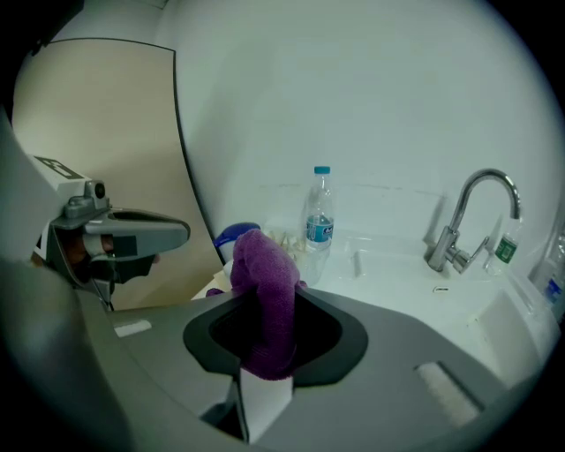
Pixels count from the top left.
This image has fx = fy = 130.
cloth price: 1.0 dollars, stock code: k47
Give me the range from the camera to the cloth at (266, 296). Use cm. A rough figure will do.
8
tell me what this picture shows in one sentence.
a gripper holds a purple cloth near a white sink with a curved metal faucet, with plastic bottles around it and a pale wall behind.
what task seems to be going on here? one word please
cleaning
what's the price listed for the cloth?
1.0 dollars
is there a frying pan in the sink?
no, there's no frying pan in the sink.
Given the spot at pixel (338, 129) and the blue cap at (230, 237), return the one farther from the camera.
spot at pixel (338, 129)
